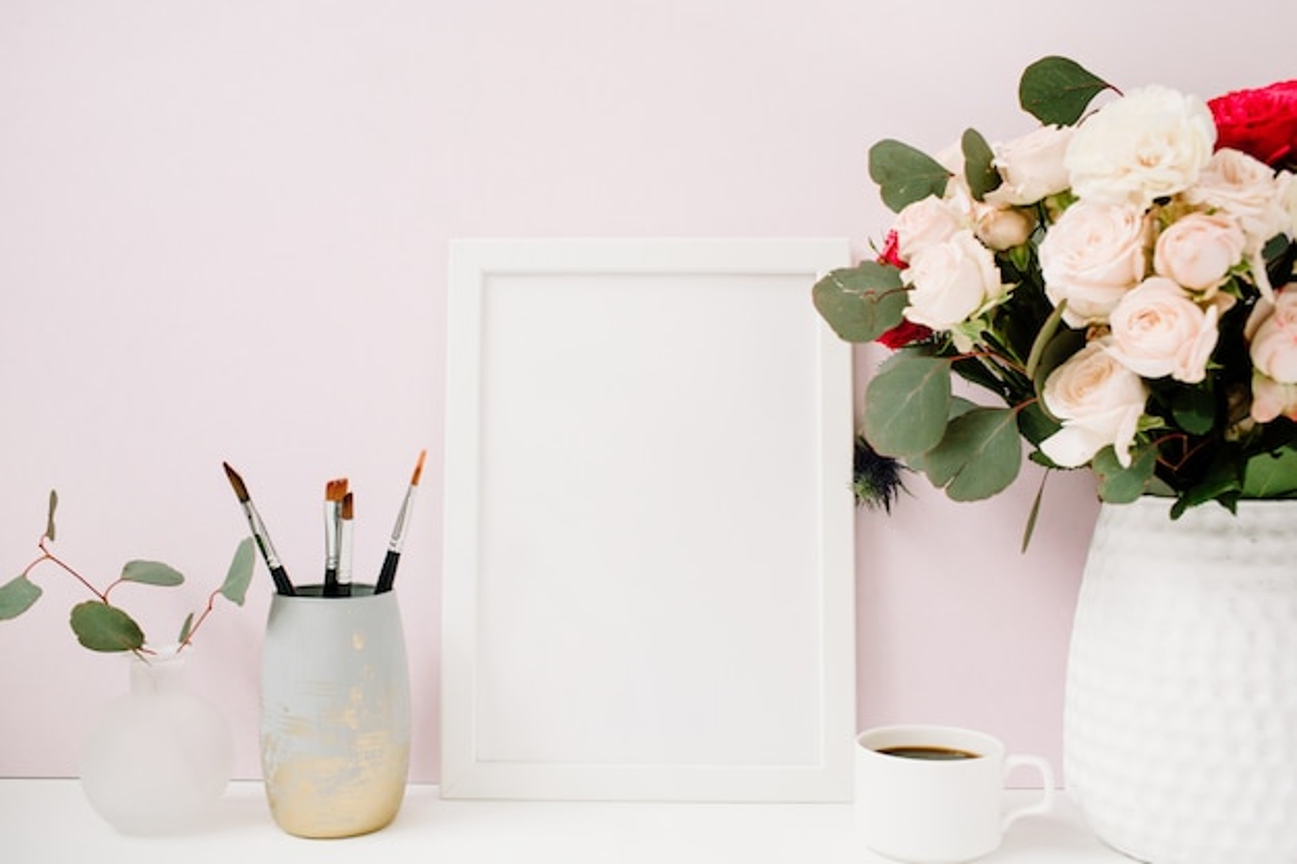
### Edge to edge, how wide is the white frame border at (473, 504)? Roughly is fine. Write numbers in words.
Twenty-five centimetres

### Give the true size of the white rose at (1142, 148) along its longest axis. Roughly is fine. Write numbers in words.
Seven centimetres

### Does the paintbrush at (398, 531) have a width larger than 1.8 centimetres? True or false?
False

